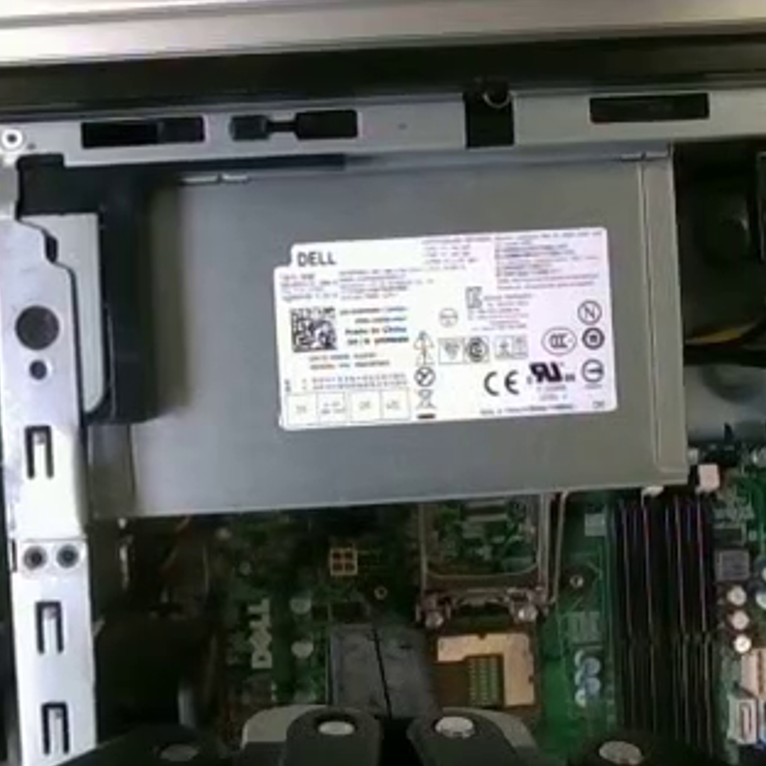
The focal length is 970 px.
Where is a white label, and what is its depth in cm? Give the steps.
Pixel: (466, 324)
Endpoints: (276, 338), (611, 318)
Span in the image = √((611 − 276)² + (338 − 318)²) = 336 px
True span ≈ 7.7 cm
Depth = focal length × true span / span in the image = 970 × 7.7 / 336 = 22.2 cm
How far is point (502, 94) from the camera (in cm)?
21.2
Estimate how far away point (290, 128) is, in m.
0.212
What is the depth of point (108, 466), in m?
0.222
